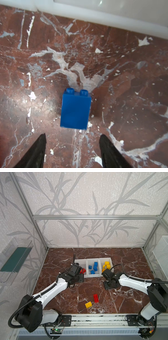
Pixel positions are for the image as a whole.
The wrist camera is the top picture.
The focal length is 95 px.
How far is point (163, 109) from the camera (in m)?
0.119
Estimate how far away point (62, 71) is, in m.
0.114
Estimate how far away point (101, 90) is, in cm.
11.6
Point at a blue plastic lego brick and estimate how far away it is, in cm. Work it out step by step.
Position in the image: (75, 110)
Endpoints: (61, 106), (89, 110)
Size in the image = √((89 - 61)² + (110 - 106)²) = 28 px
True size ≈ 3.2 cm
Distance = focal length · true size / size in the image = 95 · 3.2 / 28 = 10.9 cm
